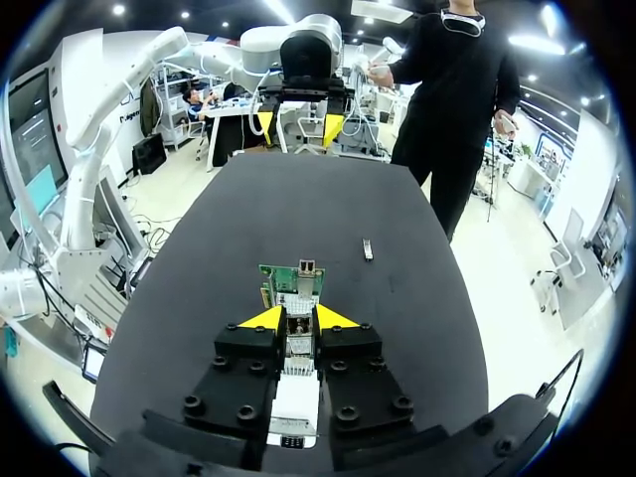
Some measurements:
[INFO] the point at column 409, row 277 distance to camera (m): 0.360
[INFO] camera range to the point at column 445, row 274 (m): 0.359
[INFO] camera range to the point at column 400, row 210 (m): 0.514
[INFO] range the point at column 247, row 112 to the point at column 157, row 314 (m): 2.142
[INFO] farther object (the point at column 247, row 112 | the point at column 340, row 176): point at column 247, row 112
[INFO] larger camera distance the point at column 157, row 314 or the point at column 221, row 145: point at column 221, row 145
